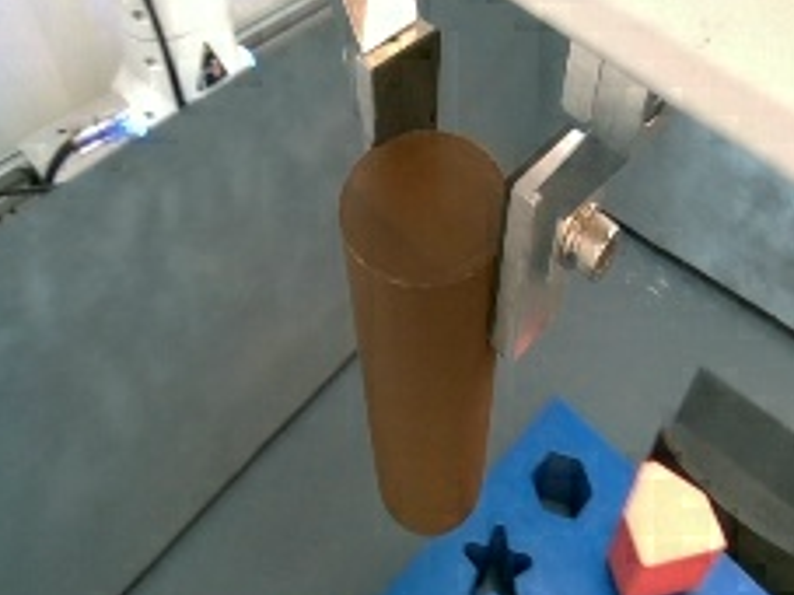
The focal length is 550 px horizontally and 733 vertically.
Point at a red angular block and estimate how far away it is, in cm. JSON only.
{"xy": [669, 537], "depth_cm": 31.5}
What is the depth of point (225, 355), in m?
0.448
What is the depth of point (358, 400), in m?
0.495
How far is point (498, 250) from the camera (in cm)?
13.0
